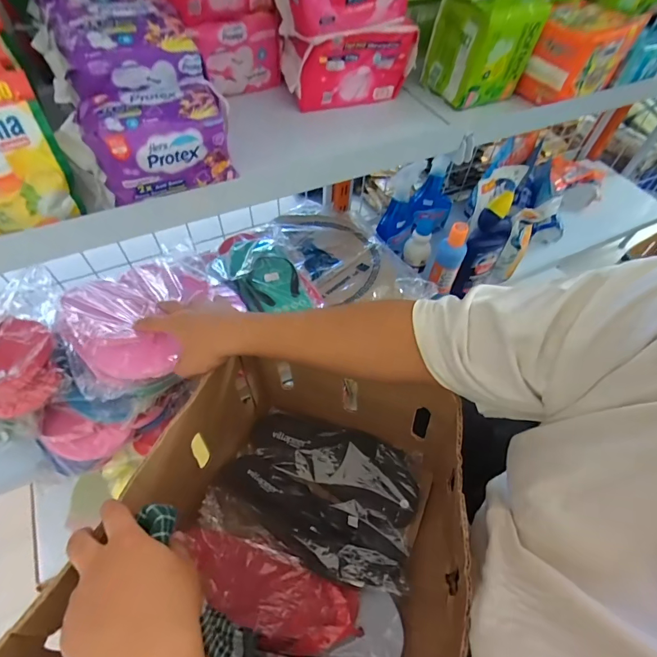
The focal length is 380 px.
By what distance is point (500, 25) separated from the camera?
0.414 metres

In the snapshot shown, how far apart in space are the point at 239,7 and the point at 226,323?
0.360 metres

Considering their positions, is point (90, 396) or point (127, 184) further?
point (90, 396)

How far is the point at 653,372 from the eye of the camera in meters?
0.225

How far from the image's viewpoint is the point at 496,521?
12.70 inches

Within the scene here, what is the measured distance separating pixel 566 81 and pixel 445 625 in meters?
0.629

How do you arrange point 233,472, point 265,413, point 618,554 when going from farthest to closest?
point 265,413 > point 233,472 > point 618,554

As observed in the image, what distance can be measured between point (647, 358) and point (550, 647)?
0.589ft

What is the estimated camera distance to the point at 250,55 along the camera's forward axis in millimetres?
466

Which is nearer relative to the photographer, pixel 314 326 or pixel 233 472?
pixel 314 326

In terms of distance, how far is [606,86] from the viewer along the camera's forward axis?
0.513 metres

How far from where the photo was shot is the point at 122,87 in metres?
0.311

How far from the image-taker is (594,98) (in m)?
0.510

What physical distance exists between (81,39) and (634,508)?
1.634 ft

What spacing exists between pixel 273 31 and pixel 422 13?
222mm

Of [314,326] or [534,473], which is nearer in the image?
[534,473]

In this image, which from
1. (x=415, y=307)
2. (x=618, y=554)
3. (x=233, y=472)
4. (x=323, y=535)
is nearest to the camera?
(x=618, y=554)

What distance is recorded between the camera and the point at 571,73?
0.460 metres

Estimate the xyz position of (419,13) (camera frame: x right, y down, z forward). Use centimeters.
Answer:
(12.5, -43.2, 52.8)

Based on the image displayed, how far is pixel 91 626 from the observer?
0.749 feet

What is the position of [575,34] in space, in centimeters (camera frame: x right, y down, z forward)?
(29.6, -35.3, 46.0)

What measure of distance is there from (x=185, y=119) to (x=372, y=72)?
27.0 centimetres

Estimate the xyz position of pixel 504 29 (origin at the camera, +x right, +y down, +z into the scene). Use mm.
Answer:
(191, -324, 417)
